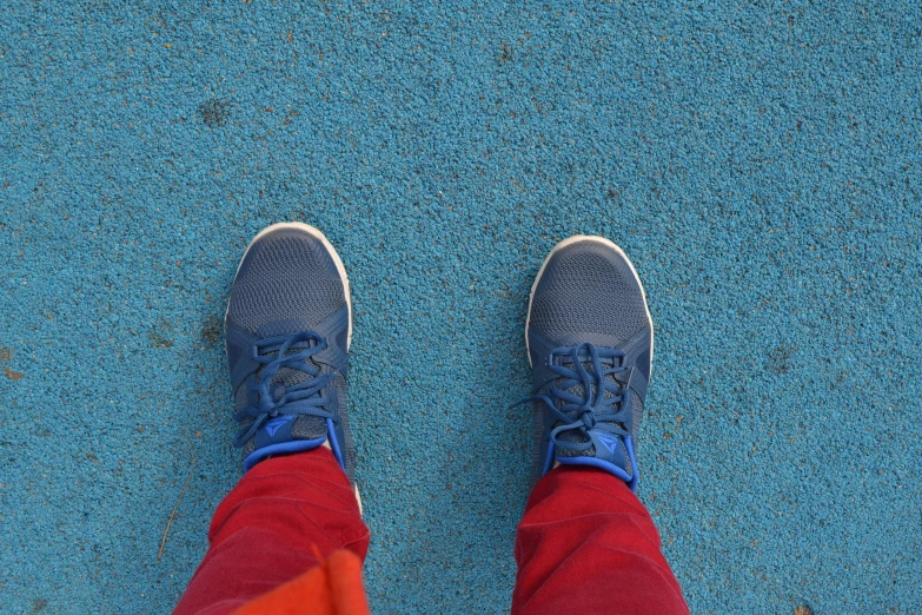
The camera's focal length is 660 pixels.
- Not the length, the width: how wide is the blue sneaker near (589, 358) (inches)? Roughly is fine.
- 4 inches
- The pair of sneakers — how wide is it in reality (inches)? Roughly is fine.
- 14 inches
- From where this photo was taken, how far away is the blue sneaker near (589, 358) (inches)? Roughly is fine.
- 23 inches
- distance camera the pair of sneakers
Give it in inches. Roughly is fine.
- 23 inches
